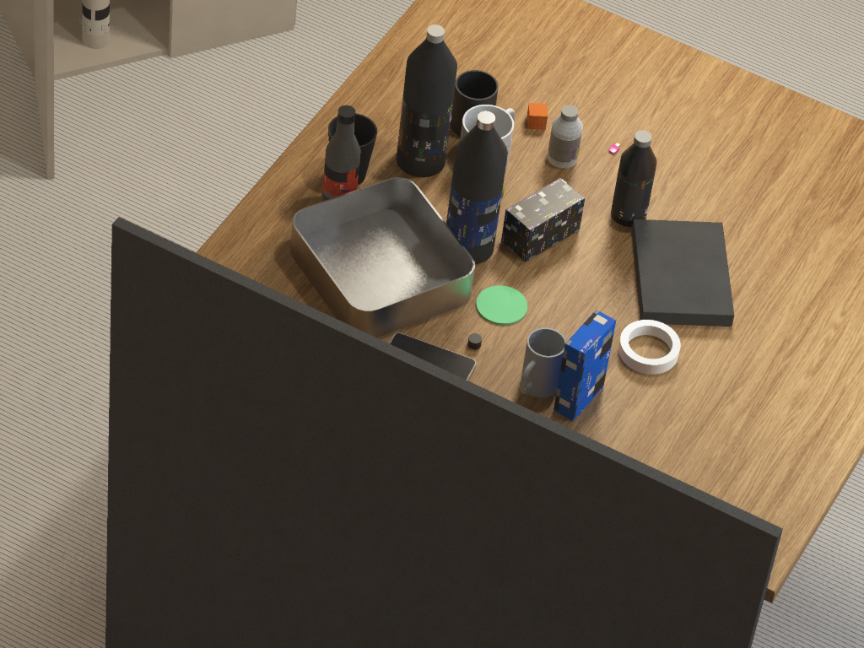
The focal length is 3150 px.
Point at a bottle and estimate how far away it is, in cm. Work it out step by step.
Position in the image: (427, 106)
Edge pixels: (403, 97), (452, 104)
Apparent span = √((452 - 403)² + (104 - 97)²) = 49 px
Real span ≈ 8.6 cm
Depth = focal length × real span / apparent span = 3150 × 8.6 / 49 = 552.9 cm
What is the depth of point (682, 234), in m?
5.492
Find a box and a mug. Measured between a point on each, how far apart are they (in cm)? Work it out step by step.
Box: pixel (682, 272), depth ≈ 543.0 cm
Mug: pixel (542, 363), depth ≈ 518.6 cm
Difference across the image ≈ 29.2 cm
Depth difference = 543.0 - 518.6 = 24.4 cm
Total distance = √(difference across the image² + depth difference²) = √(29.2² + 24.4²) = 38.1 cm
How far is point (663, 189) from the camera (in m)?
5.607
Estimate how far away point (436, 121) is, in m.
5.478
